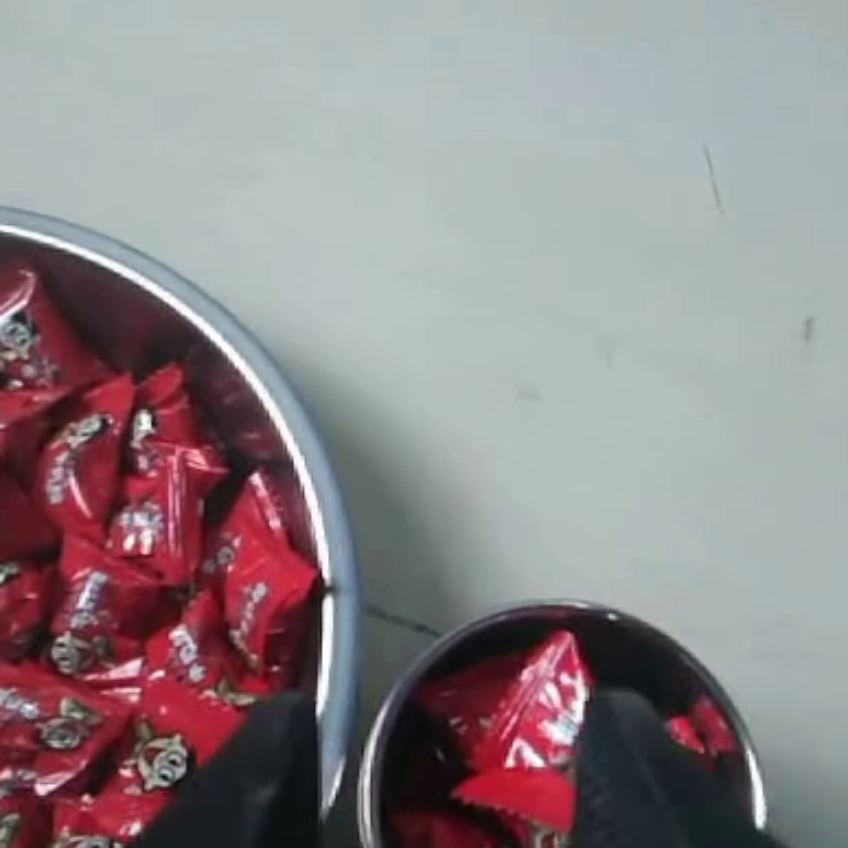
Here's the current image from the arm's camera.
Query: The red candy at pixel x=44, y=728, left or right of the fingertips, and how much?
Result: left by 3.4 in
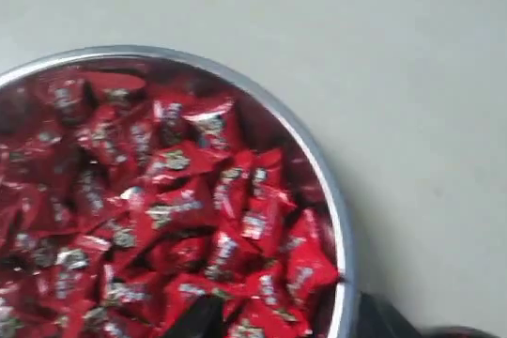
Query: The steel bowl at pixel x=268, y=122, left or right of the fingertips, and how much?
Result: left by 0.4 in
